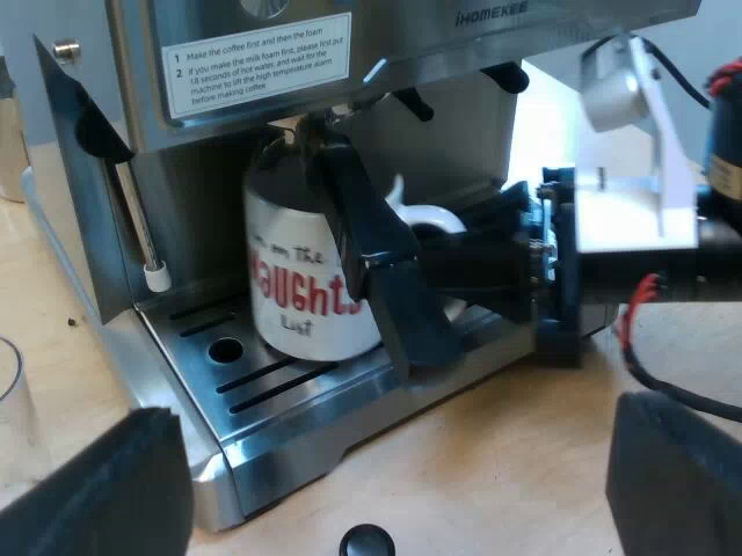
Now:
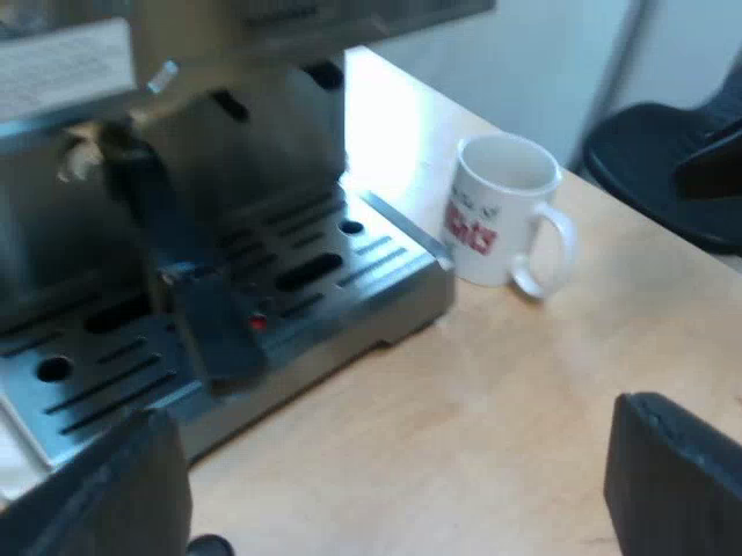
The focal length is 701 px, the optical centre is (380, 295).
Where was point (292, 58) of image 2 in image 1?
[492, 56]
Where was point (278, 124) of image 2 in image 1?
[447, 128]
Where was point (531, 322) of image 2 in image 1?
[695, 348]
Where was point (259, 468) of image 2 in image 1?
[408, 467]
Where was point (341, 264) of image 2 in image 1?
hidden
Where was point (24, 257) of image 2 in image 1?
[209, 243]
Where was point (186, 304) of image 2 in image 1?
[384, 290]
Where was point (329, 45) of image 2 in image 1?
[529, 44]
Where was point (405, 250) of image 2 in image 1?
hidden
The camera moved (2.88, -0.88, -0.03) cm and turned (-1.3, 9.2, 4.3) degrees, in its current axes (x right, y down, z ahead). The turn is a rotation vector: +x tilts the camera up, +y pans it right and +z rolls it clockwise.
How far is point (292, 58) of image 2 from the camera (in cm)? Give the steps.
In image 1: (492, 56)
Lens distortion: small
Without the rotation = (492, 56) rotated by (1.3, -9.2, -4.3) degrees = (360, 37)
Shift in x = 360 - 292 = 68 px
Pixels from centre = 360 - 380 = -20 px
Depth = (focal length * move right - pixels from centre * move ahead) / shift = (701 * 2.88 - (-20) * (-0.03)) / 68 = (2018.88 - 0.6) / 68 = 2018.28 / 68 = 29.7 cm
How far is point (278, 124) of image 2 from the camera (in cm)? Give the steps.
In image 1: (447, 128)
Lens distortion: small
Without the rotation = (447, 128) rotated by (1.3, -9.2, -4.3) degrees = (321, 111)
Shift in x = 321 - 278 = 43 px
Pixels from centre = 321 - 380 = -59 px
Depth = (focal length * move right - pixels from centre * move ahead) / shift = (701 * 2.88 - (-59) * (-0.03)) / 43 = (2018.88 - 1.77) / 43 = 2017.11 / 43 = 46.9 cm
